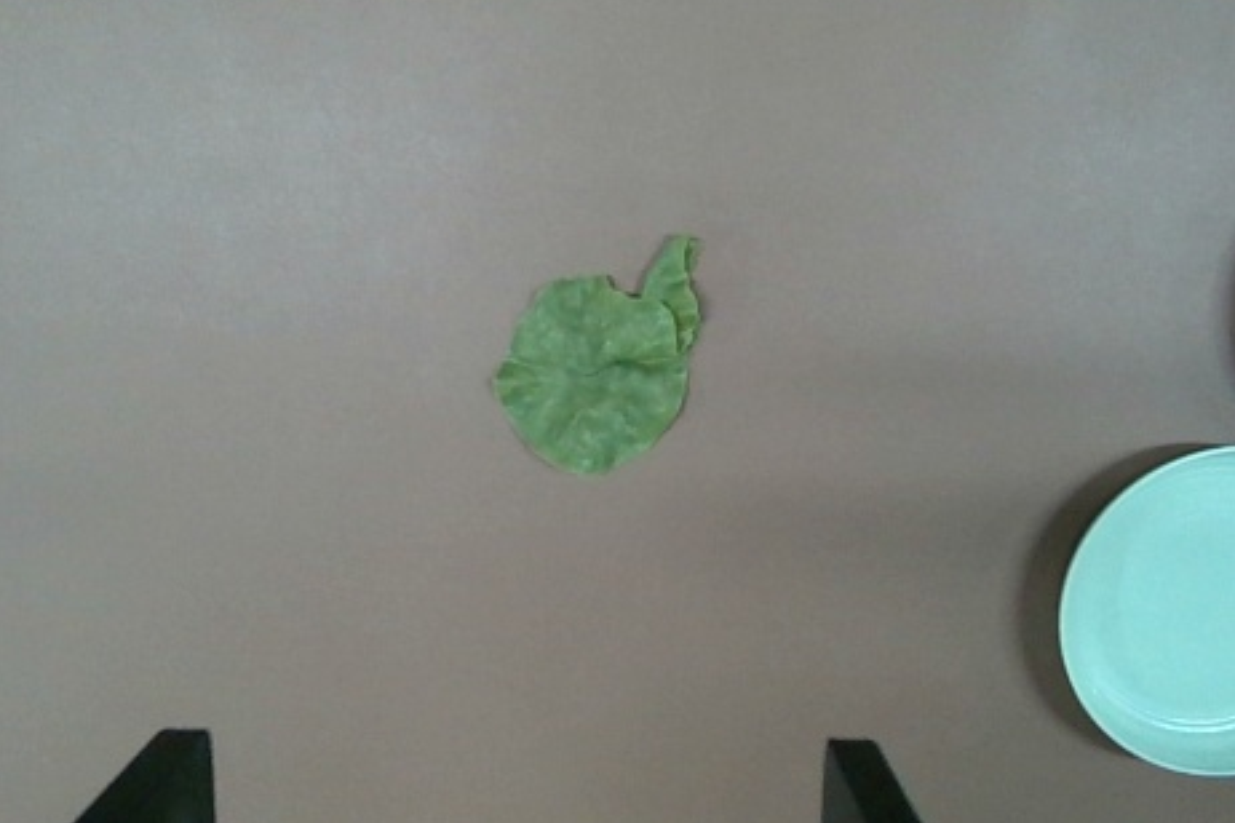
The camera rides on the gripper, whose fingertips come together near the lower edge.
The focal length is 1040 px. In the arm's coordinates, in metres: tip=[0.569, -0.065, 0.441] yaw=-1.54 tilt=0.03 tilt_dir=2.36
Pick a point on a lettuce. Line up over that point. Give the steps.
Lettuce: pixel (597, 367)
Spot straight below the gripper: (586, 422)
Offset right in the picture ≈ 0.007 m
Offset up in the picture ≈ 0.033 m
Picture right, in the arm's axes = (cos(yaw), sin(yaw)) = (cos(-1.54), sin(-1.54)) = (0.031, -1.000)
Picture up, in the arm's axes = (-sin(yaw), cos(yaw)) = (1.000, 0.031)
Move = offset right · picture right + offset up · picture up = 0.007 · (0.031, -1.000) + 0.033 · (1.000, 0.031) = (0.033, -0.006) m
Goal = tip + move = (0.569, -0.065) + (0.033, -0.006) = (0.602, -0.071) m
Length of the move = √(0.033² + (-0.006)²) = 0.034 m
Lined up before the move (within 0.02 m)? 0.034 ≥ 0.02, so no
